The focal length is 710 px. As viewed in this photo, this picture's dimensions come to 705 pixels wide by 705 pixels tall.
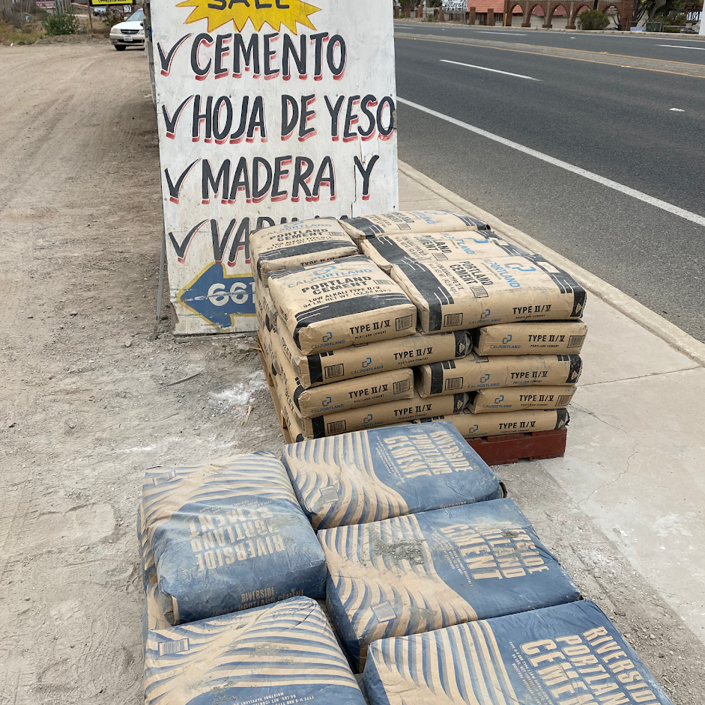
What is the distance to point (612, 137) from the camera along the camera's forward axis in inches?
421

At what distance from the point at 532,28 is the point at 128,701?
152 ft

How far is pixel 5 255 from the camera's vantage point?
6593 millimetres

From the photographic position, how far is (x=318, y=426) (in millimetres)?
3380

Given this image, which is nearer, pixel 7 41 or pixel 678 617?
pixel 678 617

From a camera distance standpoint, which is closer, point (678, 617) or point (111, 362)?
point (678, 617)

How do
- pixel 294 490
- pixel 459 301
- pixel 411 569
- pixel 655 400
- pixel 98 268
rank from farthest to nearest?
pixel 98 268 → pixel 655 400 → pixel 459 301 → pixel 294 490 → pixel 411 569

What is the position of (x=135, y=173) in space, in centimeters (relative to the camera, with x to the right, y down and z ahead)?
(-297, -246, 969)

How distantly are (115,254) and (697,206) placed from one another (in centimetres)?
596

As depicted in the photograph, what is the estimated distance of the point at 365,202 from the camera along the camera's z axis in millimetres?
5089

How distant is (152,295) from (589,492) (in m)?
3.77

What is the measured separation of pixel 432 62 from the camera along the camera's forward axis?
20.4m

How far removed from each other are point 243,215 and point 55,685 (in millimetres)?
3207

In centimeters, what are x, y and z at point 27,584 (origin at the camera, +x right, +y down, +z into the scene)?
(-134, 95, 289)

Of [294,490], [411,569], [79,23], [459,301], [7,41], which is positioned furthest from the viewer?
[79,23]

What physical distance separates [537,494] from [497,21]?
65359 millimetres

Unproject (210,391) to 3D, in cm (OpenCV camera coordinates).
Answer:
(-88, 24, 436)

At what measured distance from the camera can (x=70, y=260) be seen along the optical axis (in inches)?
256

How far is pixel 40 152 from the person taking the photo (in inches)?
426

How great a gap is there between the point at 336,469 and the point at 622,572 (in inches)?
50.9

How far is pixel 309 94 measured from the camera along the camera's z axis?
15.5 ft

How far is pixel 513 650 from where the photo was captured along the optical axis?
6.36 ft

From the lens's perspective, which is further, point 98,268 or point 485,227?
point 98,268
